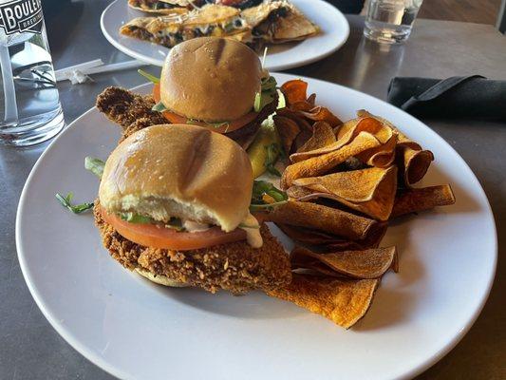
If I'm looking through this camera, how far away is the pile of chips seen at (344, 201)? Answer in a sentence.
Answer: Looking through the camera, the pile of chips seen at (344, 201) is about 46.8cm away.
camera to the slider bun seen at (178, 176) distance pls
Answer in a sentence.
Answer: From the lens, the slider bun seen at (178, 176) is about 39.7cm away.
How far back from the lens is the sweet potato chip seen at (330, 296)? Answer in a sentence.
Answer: Judging by eye, the sweet potato chip seen at (330, 296) is 41.9cm from the camera.
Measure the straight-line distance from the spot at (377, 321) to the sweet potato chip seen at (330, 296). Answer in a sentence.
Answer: The 3D distance between the spot at (377, 321) and the sweet potato chip seen at (330, 296) comes to 2.9cm.
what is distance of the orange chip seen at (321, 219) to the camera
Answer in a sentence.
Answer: Judging by eye, the orange chip seen at (321, 219) is 46.4cm from the camera.
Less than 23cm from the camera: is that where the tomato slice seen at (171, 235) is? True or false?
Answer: false
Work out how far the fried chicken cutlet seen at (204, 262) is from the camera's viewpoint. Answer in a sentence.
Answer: The fried chicken cutlet seen at (204, 262) appears at a camera distance of 41.0cm.
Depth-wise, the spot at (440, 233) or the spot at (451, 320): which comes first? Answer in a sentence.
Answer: Of the spot at (440, 233) and the spot at (451, 320), nearest the camera position is the spot at (451, 320).
